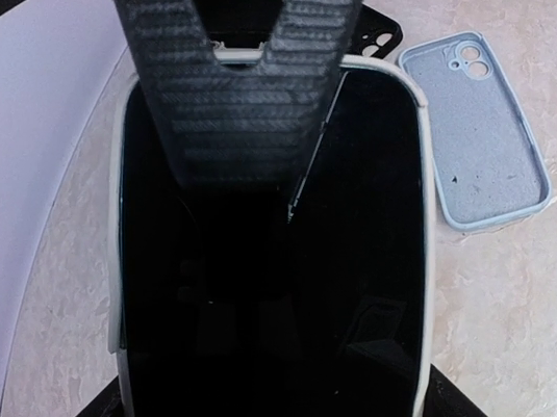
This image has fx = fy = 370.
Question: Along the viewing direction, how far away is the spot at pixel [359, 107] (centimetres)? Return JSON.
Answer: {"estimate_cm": 8.2}

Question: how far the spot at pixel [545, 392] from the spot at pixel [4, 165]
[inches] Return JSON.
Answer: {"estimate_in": 25.0}

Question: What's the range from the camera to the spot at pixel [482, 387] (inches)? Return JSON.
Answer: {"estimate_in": 7.1}

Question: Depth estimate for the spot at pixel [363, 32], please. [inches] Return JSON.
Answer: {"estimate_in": 11.6}

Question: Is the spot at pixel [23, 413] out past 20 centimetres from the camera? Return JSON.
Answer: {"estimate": true}

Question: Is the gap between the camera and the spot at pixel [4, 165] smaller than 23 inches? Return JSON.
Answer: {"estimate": true}

